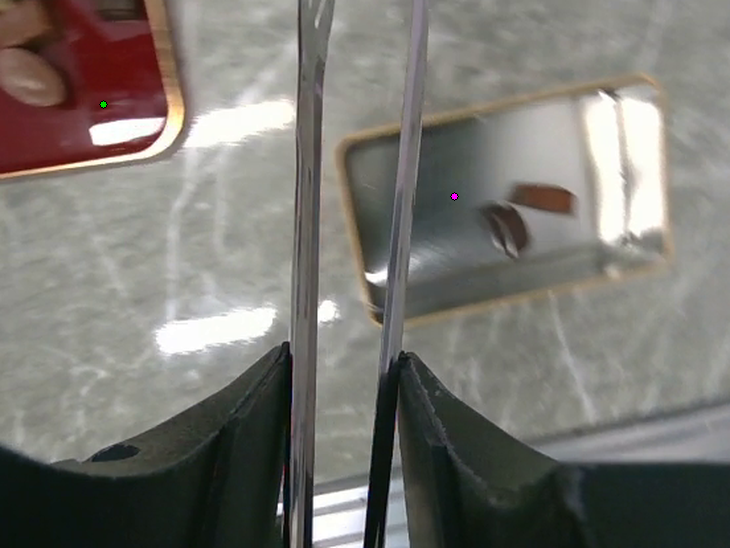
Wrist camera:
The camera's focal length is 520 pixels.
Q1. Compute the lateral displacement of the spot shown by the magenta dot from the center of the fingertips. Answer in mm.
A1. right 62

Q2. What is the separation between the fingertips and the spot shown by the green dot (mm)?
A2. 268

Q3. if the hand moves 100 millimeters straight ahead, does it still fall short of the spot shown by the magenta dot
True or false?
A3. True.

